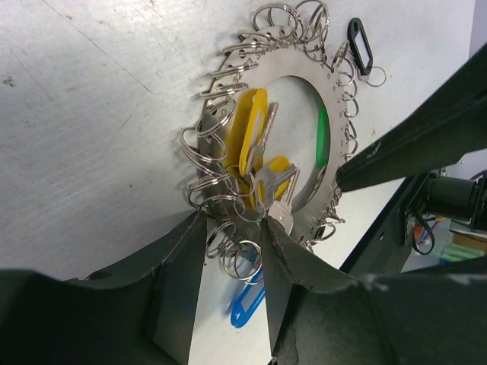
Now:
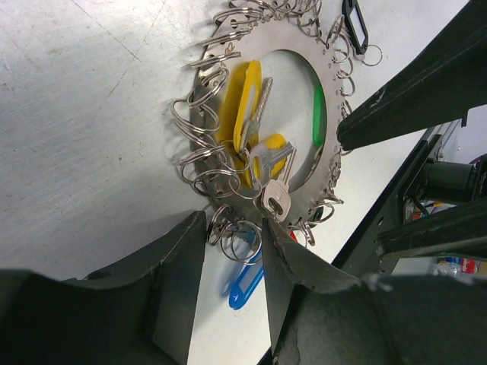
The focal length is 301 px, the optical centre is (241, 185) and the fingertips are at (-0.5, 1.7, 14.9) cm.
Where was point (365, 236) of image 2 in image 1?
[366, 251]
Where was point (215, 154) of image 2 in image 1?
[222, 181]
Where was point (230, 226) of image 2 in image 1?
[233, 245]
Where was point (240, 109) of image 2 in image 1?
[246, 136]
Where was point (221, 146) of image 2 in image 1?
[228, 174]
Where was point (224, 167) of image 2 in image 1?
[230, 192]
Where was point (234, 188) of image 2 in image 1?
[239, 211]
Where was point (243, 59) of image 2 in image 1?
[251, 87]
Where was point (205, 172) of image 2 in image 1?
[211, 198]
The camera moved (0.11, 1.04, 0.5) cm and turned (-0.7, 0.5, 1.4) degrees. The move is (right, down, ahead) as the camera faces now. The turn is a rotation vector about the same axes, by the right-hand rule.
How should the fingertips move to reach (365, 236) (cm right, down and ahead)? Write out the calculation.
In image 1: (366, 251)
Lens distortion: small
With the camera's turn undone = (366, 251) rotated by (0.7, -0.5, -1.4) degrees = (364, 244)
Parallax in y = 244 - 236 = 8 px, too small to triangulate
Estimated depth ≈ 33.8 cm
Right of the camera = (x - centre x) × depth / focal length = (365 - 241) × 33.8 / 301 = 13.9 cm
Down from the camera = (y - centre y) × depth / focal length = (236 - 185) × 33.8 / 301 = 5.7 cm
From the fingertips = (right, down, depth) - fingertips = (13.9, 5.7, 33.8) - (-0.5, 1.7, 14.9) = (14.4, 4.0, 18.9) cm
Between the fingers? no
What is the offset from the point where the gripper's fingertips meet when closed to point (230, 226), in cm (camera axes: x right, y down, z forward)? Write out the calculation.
In image 1: (233, 245)
Lens distortion: small, but the point shifts too little to triangulate reliably
Estimated depth ≈ 16.5 cm
Right of the camera = (x - centre x) × depth / focal length = (230 - 241) × 16.5 / 301 = -0.6 cm
Down from the camera = (y - centre y) × depth / focal length = (226 - 185) × 16.5 / 301 = 2.2 cm
From the fingertips = (right, down, depth) - fingertips = (-0.6, 2.2, 16.5) - (-0.5, 1.7, 14.9) = (-0.1, 0.5, 1.6) cm
Between the fingers? maybe
